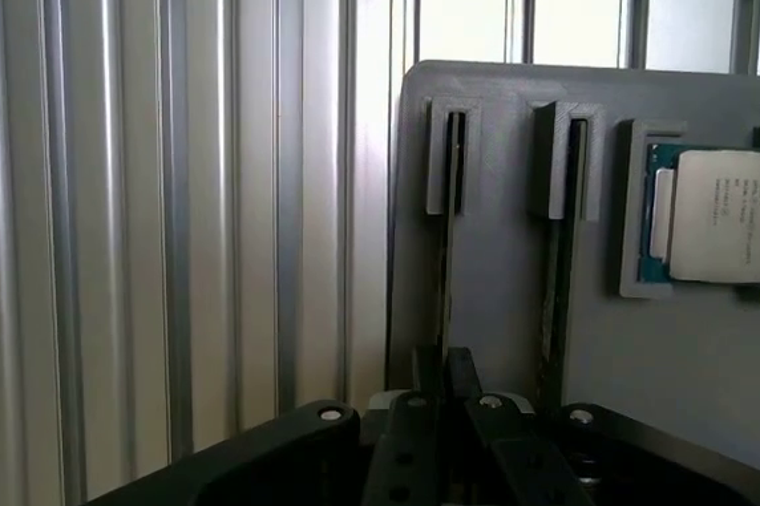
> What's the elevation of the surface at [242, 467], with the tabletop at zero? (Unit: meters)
0.103
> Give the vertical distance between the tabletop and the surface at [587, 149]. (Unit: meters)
0.031
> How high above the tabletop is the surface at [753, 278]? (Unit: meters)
0.021
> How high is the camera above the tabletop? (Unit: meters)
0.185
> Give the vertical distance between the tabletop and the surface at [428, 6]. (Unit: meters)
0.000
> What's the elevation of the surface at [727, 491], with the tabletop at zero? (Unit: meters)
0.110
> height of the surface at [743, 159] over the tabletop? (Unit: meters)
0.022
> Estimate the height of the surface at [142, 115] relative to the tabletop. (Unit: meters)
0.000
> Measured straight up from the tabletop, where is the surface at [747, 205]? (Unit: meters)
0.021
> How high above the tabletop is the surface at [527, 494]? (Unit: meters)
0.114
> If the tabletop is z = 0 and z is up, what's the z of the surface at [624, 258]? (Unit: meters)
0.017
